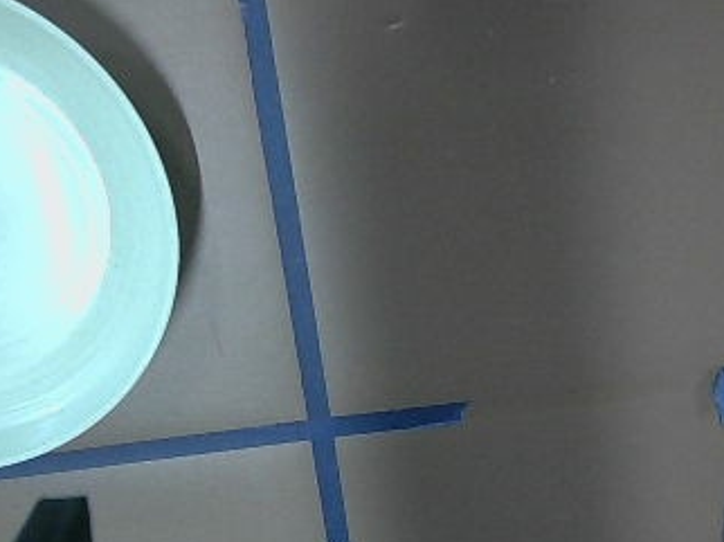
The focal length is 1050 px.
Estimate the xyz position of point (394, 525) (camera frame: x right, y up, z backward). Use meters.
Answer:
(0.014, -0.112, -0.467)

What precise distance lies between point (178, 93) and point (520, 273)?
0.499 feet

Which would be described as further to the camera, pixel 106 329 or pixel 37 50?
pixel 106 329

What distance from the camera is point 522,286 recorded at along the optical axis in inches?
16.79

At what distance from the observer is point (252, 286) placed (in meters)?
0.42

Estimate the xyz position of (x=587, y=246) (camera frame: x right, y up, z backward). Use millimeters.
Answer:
(90, 10, -421)

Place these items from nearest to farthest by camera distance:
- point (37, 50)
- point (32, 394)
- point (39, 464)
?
point (37, 50)
point (32, 394)
point (39, 464)

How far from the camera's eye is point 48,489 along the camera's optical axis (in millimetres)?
457

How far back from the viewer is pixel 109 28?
38.5 centimetres

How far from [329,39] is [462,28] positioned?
49 millimetres

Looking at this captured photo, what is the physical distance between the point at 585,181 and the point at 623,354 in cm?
7.8

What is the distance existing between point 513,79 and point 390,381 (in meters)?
0.13

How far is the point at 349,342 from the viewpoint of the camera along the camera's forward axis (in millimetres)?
434

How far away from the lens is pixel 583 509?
1.528 ft

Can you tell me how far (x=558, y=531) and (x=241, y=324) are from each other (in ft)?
0.56

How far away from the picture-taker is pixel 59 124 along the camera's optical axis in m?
0.39

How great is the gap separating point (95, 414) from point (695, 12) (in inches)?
10.84

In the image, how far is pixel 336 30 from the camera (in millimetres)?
387

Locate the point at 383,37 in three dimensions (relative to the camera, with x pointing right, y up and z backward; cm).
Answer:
(0.8, 8.7, -38.9)

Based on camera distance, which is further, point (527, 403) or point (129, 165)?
point (527, 403)

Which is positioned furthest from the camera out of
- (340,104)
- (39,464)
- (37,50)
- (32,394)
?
(39,464)

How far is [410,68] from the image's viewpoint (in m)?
0.39

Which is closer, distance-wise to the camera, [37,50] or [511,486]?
[37,50]
